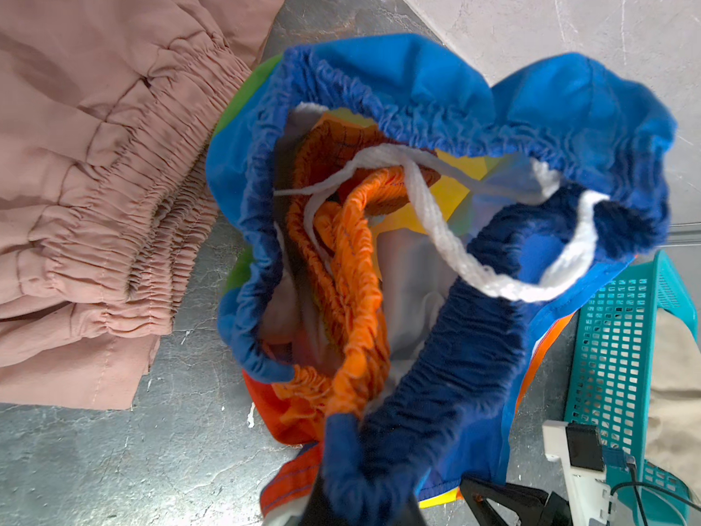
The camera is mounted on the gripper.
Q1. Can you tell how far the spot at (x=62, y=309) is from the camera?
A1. 154mm

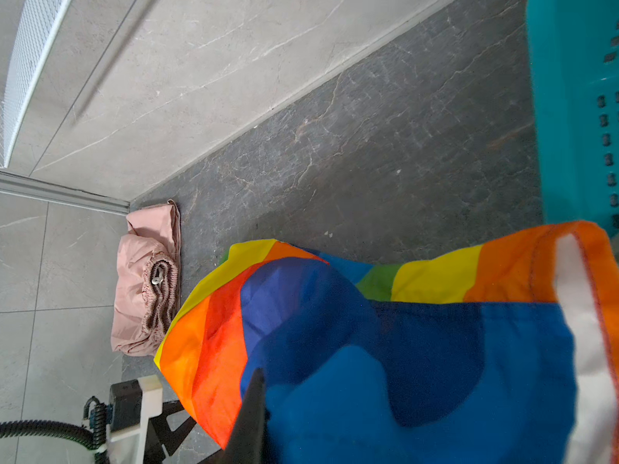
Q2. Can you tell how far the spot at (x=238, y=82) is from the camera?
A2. 392mm

